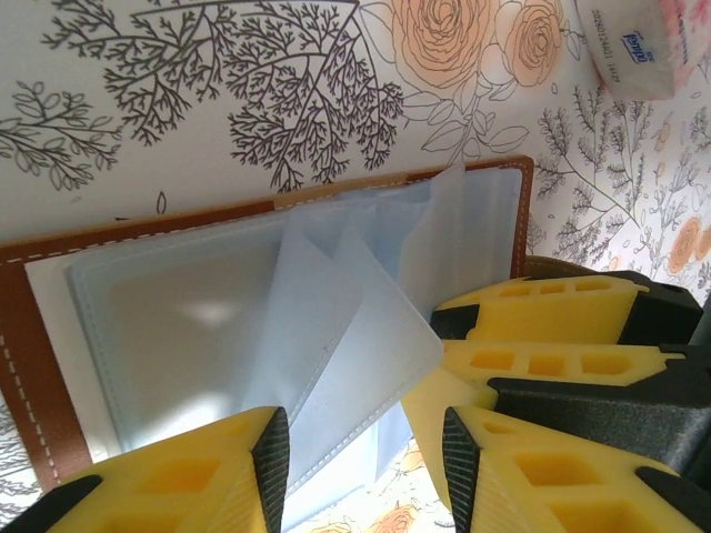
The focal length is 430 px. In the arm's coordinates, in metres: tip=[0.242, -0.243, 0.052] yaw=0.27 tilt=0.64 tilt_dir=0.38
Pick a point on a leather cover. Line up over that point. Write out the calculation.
Leather cover: at (33, 333)
Going straight down, the gripper lands at: (312, 373)
Error right in the picture ≈ -0.054 m
Error up in the picture ≈ 0.023 m
Picture right, in the arm's axes = (cos(yaw), sin(yaw)) = (cos(0.27), sin(0.27)) = (0.964, 0.267)
Picture up, in the arm's axes = (-sin(yaw), cos(yaw)) = (-0.267, 0.964)
Move = error right × picture right + error up × picture up = -0.054 × (0.964, 0.267) + 0.023 × (-0.267, 0.964) = (-0.058, 0.008) m
New position = tip + move = (0.242, -0.243) + (-0.058, 0.008) = (0.184, -0.235) m
Distance to move = √((-0.058)² + 0.008²) = 0.059 m
Lined up already (within 0.02 m)? 0.059 ≥ 0.02, so no
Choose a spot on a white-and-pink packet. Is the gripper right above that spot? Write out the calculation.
White-and-pink packet: at (639, 44)
Going straight down, the gripper lands at: (312, 373)
Error right in the picture ≈ 0.125 m
Error up in the picture ≈ 0.080 m
Picture right, in the arm's axes = (cos(yaw), sin(yaw)) = (cos(0.27), sin(0.27)) = (0.964, 0.267)
Picture up, in the arm's axes = (-sin(yaw), cos(yaw)) = (-0.267, 0.964)
Move = error right × picture right + error up × picture up = 0.125 × (0.964, 0.267) + 0.080 × (-0.267, 0.964) = (0.099, 0.110) m
New position = tip + move = (0.242, -0.243) + (0.099, 0.110) = (0.341, -0.133) m
Distance to move = √(0.099² + 0.110²) = 0.148 m
Lined up (within 0.02 m)? 0.148 ≥ 0.02, so no
